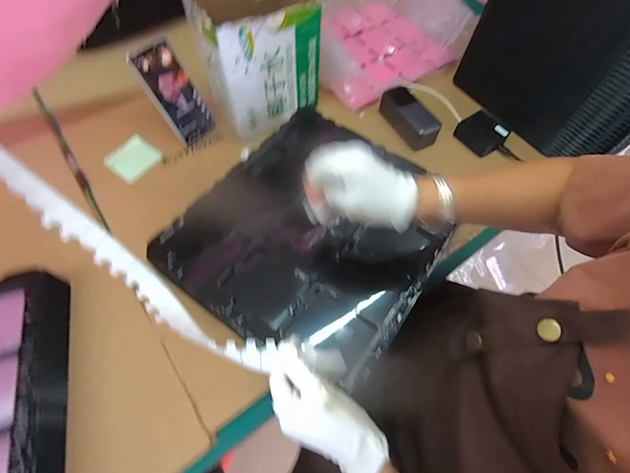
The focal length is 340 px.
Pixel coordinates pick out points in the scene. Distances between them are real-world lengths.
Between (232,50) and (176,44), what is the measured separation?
295 mm

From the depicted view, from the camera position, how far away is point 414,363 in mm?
507

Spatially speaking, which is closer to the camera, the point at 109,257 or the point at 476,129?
the point at 109,257

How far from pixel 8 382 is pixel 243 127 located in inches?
18.75

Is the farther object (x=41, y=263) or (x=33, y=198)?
(x=41, y=263)

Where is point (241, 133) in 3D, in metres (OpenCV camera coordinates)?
(-0.134, -0.190, 0.621)

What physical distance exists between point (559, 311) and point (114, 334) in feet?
1.731

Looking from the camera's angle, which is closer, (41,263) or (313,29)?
(41,263)

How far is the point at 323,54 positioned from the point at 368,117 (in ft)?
0.486

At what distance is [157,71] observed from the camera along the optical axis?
56.4cm

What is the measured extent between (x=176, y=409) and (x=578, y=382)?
1.460ft

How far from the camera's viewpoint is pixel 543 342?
26.5cm

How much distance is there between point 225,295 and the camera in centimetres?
45.1

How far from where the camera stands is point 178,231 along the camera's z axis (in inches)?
18.88

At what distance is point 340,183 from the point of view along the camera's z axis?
359mm

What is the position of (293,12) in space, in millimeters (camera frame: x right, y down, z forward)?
(-32, -337, 505)

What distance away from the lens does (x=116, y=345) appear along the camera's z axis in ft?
1.570

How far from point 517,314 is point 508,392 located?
0.211ft

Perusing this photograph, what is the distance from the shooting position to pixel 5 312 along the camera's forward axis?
1.405ft

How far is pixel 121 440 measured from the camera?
1.385ft

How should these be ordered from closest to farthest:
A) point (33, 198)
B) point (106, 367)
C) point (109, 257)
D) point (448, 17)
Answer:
1. point (33, 198)
2. point (109, 257)
3. point (106, 367)
4. point (448, 17)

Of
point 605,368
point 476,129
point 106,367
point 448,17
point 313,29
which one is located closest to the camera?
point 605,368

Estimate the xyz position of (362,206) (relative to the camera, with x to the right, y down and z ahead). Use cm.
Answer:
(5.2, -3.3, 36.5)
